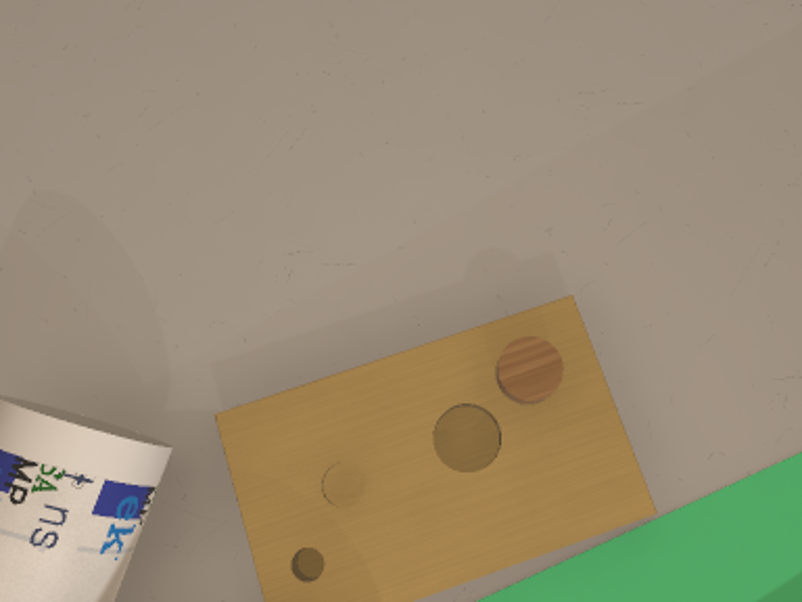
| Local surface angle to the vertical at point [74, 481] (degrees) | 58 |
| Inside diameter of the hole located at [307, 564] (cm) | 1.3 |
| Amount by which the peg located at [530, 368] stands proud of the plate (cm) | 1.3 |
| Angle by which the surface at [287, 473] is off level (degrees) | 0 |
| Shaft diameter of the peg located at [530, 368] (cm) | 2.6 |
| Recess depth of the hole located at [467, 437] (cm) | 1.1 |
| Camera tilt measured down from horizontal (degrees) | 76 |
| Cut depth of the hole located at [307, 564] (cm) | 1.3 |
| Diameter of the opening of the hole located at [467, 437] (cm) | 2.7 |
